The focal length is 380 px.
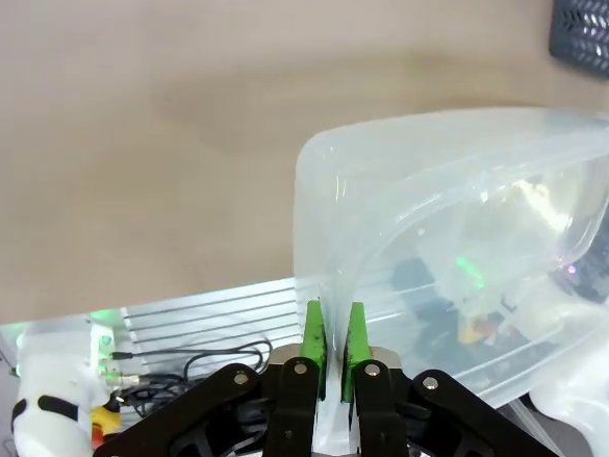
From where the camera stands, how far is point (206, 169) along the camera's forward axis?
1.160 feet

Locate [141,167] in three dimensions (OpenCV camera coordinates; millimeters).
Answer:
(-150, -57, 322)

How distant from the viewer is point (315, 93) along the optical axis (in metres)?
0.335

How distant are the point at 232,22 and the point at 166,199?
17.6 cm

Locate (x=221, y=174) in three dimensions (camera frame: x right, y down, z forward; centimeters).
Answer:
(-8.2, -5.3, 36.3)

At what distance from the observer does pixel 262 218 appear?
408 mm

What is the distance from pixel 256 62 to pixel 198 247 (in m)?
0.197

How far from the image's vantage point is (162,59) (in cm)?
28.6

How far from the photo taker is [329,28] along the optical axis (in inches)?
11.80

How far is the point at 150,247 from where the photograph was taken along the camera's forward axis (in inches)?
14.32

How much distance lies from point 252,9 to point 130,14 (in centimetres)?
10.3

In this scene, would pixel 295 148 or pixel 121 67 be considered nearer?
pixel 121 67

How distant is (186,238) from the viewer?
0.379 meters

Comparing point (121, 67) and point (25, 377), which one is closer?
point (121, 67)

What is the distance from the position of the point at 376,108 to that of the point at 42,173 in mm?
320

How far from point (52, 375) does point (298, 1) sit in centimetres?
53.8

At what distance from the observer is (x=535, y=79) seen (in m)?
0.382

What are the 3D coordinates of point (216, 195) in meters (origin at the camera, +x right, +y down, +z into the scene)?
(-0.089, -0.034, 0.372)

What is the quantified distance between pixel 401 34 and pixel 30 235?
0.398m

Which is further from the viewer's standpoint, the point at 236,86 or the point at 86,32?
the point at 236,86

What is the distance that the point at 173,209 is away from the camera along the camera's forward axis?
1.172ft
